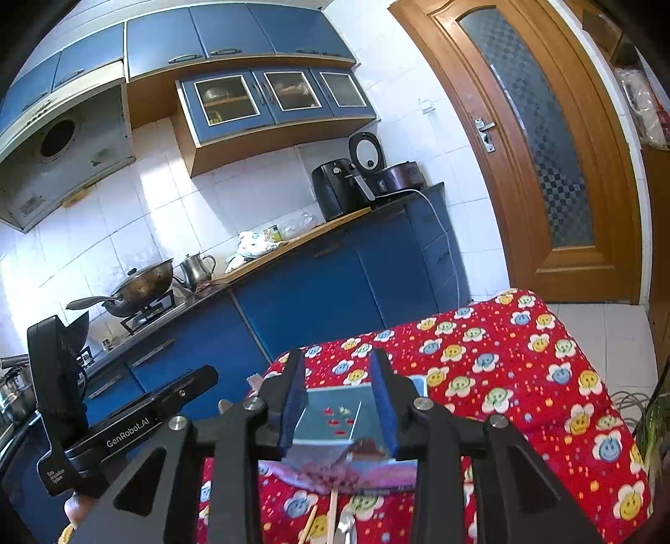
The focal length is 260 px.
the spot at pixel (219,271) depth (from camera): 44.2 inches
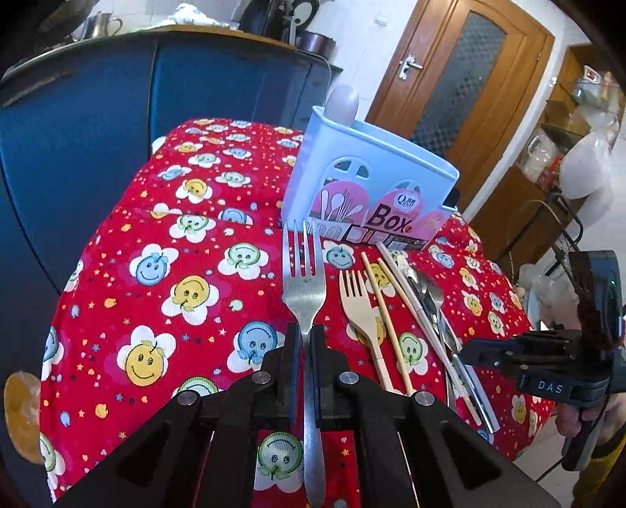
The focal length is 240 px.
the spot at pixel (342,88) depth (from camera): 5.5 inches
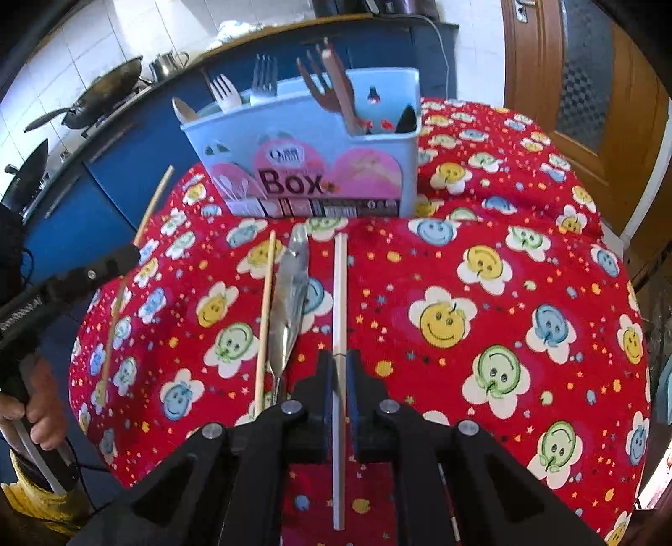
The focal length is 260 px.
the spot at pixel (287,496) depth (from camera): 3.9 inches
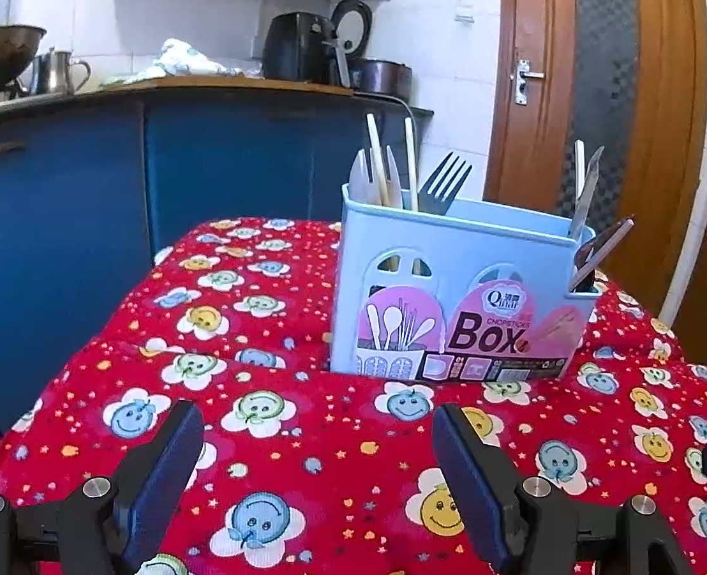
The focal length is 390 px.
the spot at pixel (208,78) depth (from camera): 22.8 inches
